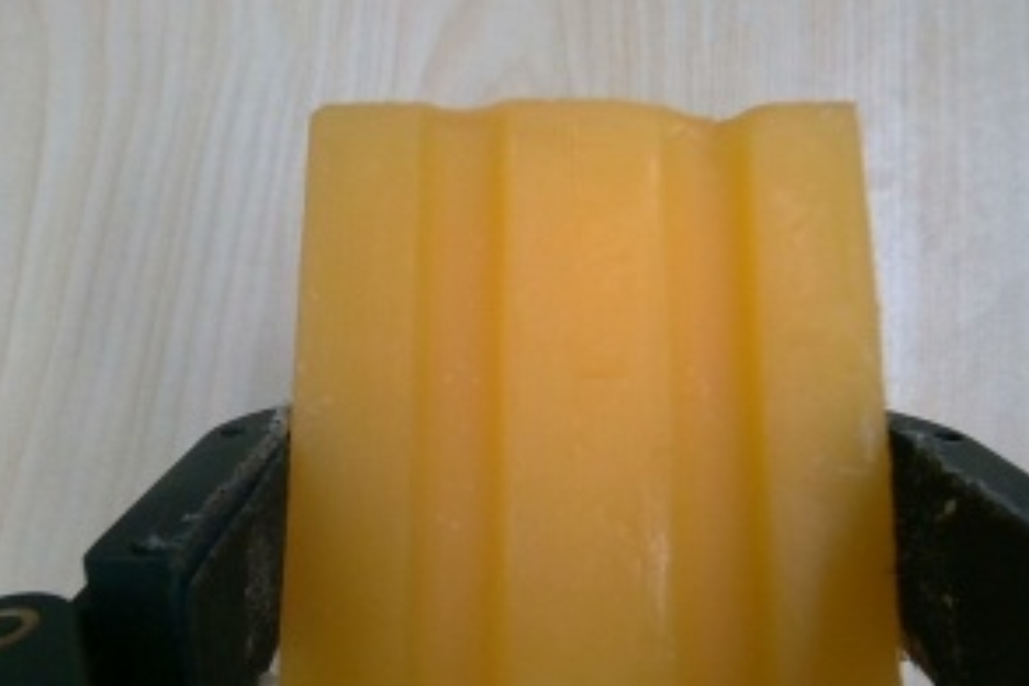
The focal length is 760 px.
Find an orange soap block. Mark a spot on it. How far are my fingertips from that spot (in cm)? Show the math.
Where the fingertips would meet: at (576, 456), depth ≈ 11.4 cm
Orange soap block: at (589, 607), depth ≈ 7.3 cm
Forward = object depth - fingertip depth = 7.3 - 11.4 = -4.1 cm
Right of the fingertips ≈ -0.2 cm
Down from the fingertips ≈ 1.2 cm
Distance = √(forward² + right² + down²) = √((-4.1)² + (-0.2)² + 1.2²) = 4.3 cm
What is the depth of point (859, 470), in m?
0.076
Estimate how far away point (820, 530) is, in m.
0.075
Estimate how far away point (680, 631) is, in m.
0.073
